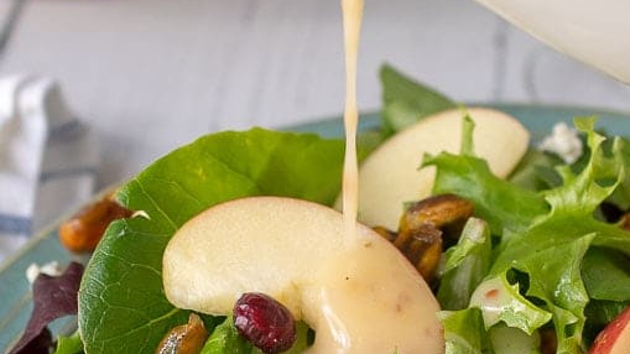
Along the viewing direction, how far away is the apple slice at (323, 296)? Maybe 45.2cm.
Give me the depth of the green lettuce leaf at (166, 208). The camera is 47.4cm from the green lettuce leaf at (166, 208).
